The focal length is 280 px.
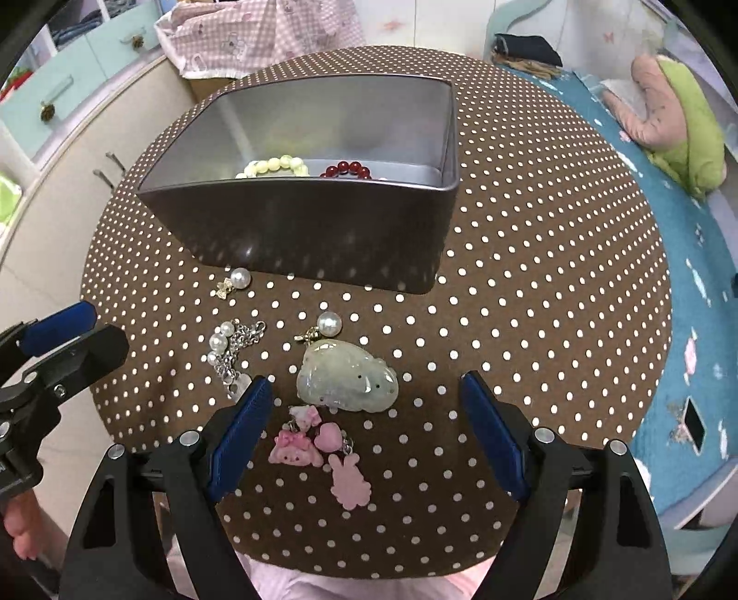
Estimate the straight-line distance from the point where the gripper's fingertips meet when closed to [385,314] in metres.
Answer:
0.04

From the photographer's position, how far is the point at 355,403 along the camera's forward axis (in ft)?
0.37

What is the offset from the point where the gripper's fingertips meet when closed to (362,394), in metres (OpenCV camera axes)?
(-0.002, -0.001, -0.017)

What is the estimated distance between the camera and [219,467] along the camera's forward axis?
6.3cm

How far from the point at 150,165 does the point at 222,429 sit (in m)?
0.32

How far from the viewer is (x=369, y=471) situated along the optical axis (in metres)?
0.11

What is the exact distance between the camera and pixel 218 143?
0.14 metres

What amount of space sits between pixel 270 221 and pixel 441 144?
0.11 m

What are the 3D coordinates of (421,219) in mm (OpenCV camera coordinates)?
(18, -28, 87)

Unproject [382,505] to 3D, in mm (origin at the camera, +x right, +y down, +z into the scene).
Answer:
(8, 85, 101)

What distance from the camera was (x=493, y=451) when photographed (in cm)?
7.8

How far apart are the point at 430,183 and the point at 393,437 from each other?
14.5cm

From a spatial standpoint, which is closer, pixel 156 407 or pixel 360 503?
pixel 360 503

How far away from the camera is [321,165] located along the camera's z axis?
176 millimetres

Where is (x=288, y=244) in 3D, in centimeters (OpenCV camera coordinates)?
(-3.3, -2.7, 11.8)

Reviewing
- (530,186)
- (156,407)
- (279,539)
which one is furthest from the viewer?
(530,186)

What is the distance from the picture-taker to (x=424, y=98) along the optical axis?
121mm

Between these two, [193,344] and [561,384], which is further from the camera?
[193,344]

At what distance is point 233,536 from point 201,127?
225 millimetres

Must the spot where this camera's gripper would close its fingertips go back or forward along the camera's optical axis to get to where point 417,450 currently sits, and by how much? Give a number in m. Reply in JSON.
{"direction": "back", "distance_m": 0.020}

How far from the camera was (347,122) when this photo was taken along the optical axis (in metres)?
0.15

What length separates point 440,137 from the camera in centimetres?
14.1

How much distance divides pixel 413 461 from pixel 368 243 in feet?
0.30

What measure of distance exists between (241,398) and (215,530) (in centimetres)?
5.7

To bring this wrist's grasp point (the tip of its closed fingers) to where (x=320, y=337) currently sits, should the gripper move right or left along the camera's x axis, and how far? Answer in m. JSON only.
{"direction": "left", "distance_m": 0.021}

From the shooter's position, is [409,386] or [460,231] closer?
[409,386]

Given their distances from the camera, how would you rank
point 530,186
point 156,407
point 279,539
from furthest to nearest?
point 530,186 → point 156,407 → point 279,539
